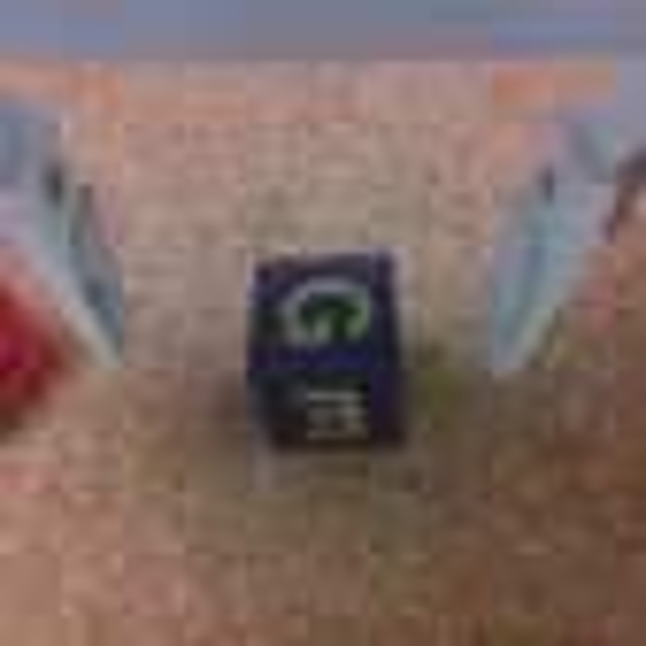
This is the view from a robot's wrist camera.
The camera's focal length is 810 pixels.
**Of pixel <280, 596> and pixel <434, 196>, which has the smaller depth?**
pixel <280, 596>

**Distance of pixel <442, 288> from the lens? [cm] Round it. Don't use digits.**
twenty-three centimetres

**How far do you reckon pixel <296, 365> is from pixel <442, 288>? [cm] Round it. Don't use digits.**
seven centimetres

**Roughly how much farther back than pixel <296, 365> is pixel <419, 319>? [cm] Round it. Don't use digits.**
five centimetres

